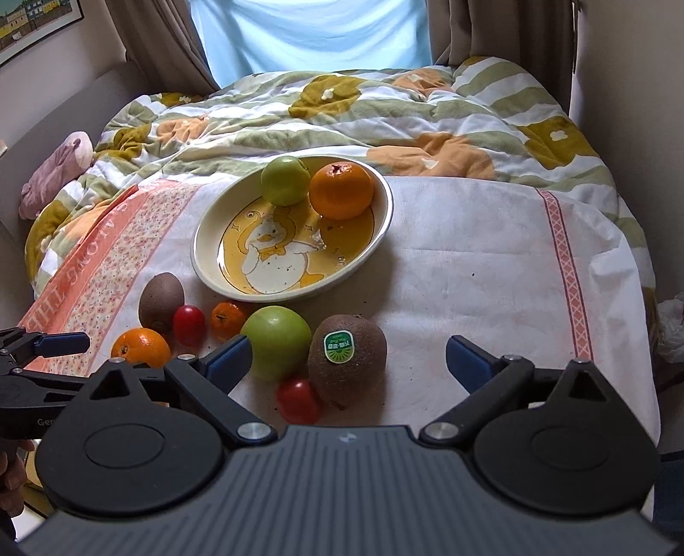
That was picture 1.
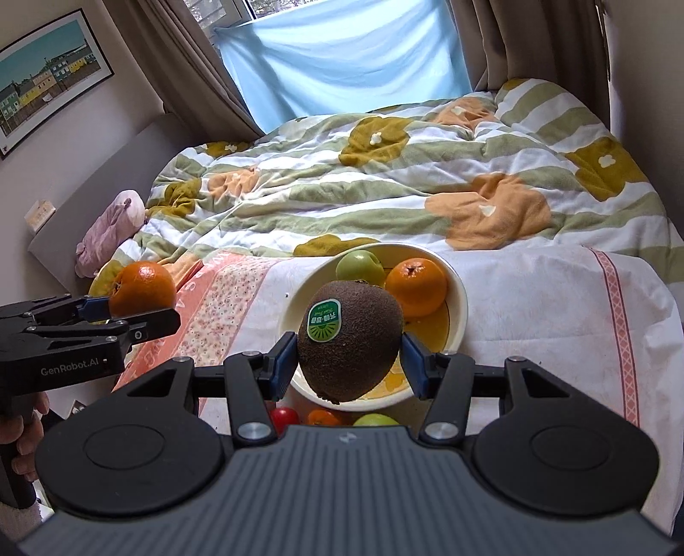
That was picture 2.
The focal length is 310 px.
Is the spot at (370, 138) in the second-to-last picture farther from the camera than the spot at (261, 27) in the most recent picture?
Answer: no
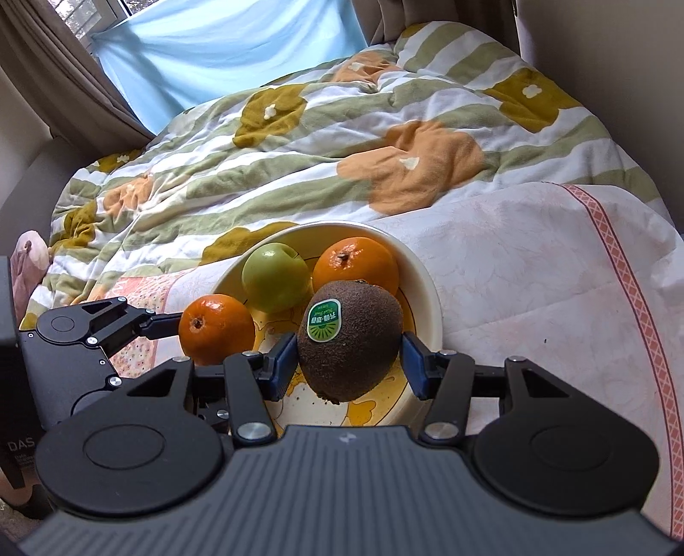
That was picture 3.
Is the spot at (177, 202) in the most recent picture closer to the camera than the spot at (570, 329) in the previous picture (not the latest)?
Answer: no
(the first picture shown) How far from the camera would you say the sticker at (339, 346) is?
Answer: 19.1 centimeters
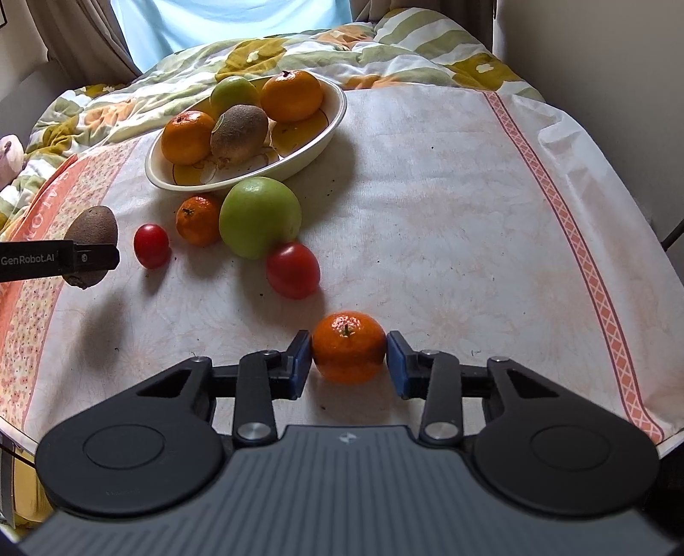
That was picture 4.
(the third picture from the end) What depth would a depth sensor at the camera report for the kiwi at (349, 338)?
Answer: 12.4 centimeters
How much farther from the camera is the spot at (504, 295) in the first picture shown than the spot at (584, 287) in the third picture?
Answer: 4.1 centimeters
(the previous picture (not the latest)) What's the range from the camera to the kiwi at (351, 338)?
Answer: 12.4 centimeters
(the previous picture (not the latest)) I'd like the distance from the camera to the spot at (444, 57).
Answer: 76.4 centimeters
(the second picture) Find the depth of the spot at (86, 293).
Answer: 100.5 centimeters
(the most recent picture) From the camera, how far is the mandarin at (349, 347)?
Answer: 12.9 centimeters
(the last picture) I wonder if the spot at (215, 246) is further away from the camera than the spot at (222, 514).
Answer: yes
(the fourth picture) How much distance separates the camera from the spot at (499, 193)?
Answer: 22.9 centimeters
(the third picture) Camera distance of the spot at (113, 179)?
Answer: 101.5 centimeters
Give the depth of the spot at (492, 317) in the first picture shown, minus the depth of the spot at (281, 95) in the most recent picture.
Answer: -3.7 centimeters
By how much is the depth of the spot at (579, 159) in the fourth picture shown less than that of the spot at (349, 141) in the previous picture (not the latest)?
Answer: 46.0 centimeters
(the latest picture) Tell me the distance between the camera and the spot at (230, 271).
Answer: 21.2 centimeters
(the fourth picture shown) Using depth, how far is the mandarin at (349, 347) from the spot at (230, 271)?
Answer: 12.0 centimeters
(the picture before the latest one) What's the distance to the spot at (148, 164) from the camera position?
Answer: 103.1 centimeters
